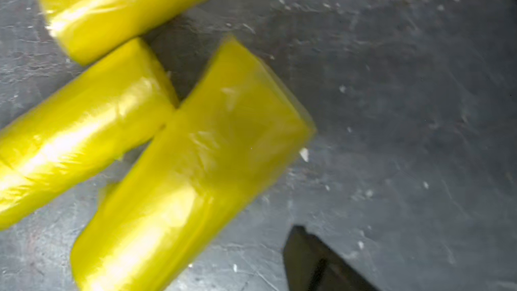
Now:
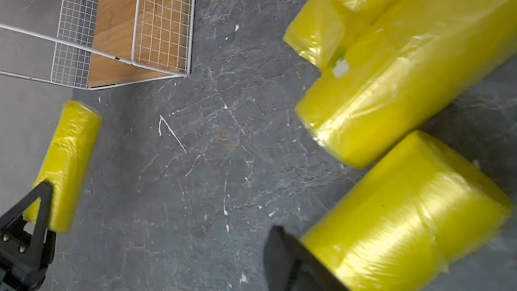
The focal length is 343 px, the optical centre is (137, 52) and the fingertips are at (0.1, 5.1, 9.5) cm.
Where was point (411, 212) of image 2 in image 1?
[110, 109]
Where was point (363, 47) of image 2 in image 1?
out of view
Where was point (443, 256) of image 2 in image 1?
[122, 146]
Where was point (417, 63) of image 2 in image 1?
out of view
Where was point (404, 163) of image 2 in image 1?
[119, 66]
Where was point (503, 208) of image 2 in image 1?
[175, 110]
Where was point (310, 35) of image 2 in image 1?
out of view
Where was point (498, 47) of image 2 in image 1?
out of view
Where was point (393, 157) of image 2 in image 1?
[112, 58]
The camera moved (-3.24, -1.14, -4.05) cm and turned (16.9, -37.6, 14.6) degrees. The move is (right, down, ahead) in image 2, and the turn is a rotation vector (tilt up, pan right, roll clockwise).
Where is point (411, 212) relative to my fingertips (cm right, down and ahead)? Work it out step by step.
Match in image 1: (110, 109)
Lens distortion: small, but non-square pixels can throw off triangulation
Depth ≈ 17.2 cm
Right of the camera ≈ 13.8 cm
Down from the camera ≈ 7.5 cm
From the fingertips = (right, down, depth) − fingertips = (13.8, 7.5, 17.2) − (0.1, 5.1, 9.5) = (13.7, 2.4, 7.7) cm
Between the fingers? no
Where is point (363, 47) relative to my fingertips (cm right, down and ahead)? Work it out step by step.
Match in image 1: out of view, so can't triangulate
Depth ≈ 20.2 cm
Right of the camera = (x − centre x) × depth ÷ focal length = (363 − 137) × 20.2 ÷ 343 = 13.3 cm
Down from the camera = (y − centre y) × depth ÷ focal length = (47 − 52) × 20.2 ÷ 343 = -0.3 cm
From the fingertips = (right, down, depth) − fingertips = (13.3, -0.3, 20.2) − (0.1, 5.1, 9.5) = (13.2, -5.4, 10.7) cm
Between the fingers? no
